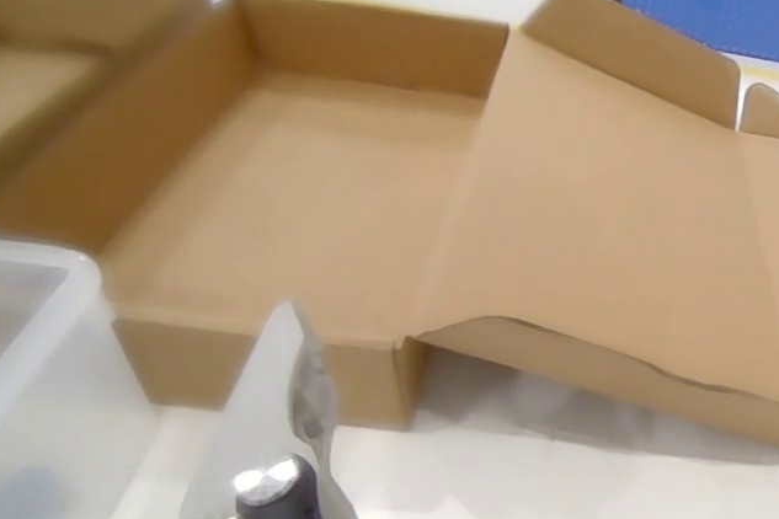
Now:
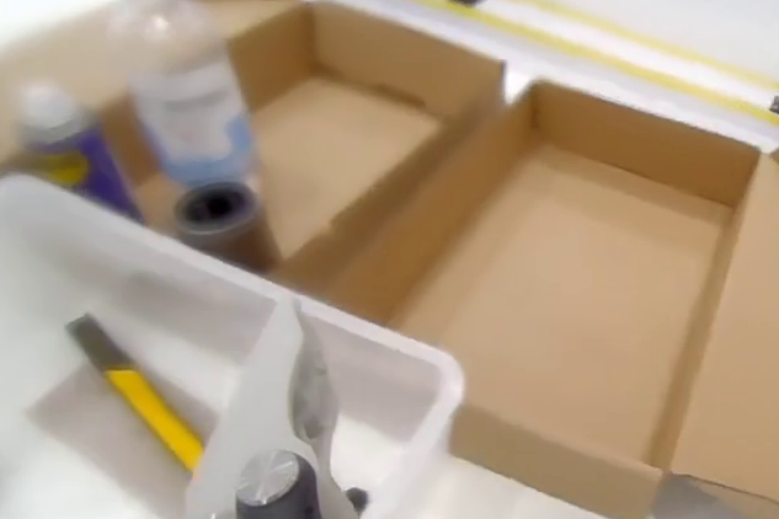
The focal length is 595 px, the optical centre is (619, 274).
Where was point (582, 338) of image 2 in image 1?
[326, 251]
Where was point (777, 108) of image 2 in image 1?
hidden
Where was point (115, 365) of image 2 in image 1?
out of view
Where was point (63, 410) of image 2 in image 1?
out of view
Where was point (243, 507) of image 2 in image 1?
on the gripper
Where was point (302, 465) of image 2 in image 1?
on the gripper
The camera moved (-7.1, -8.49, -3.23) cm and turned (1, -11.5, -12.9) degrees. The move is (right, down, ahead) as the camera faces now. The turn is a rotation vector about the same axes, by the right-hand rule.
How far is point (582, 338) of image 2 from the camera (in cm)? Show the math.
Same point in image 1: (326, 251)
Lens distortion: small
Corrected for the turn = (326, 251) rotated by (-1, 11.5, 12.9) degrees = (472, 215)
Parallax in y = 215 − 338 = -123 px
Pixels from centre = 215 − 274 = -59 px
Depth = (focal length × move down − pixels from centre × move ahead) / parallax = (595 × (-8.49) − (-59) × (-3.23)) / (-123) = (-5051.55 − 190.57) / (-123) = -5242.12 / (-123) = 42.6 cm
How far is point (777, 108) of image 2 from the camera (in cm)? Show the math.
Same point in image 1: hidden, so can't triangulate
Depth ≈ 237.6 cm
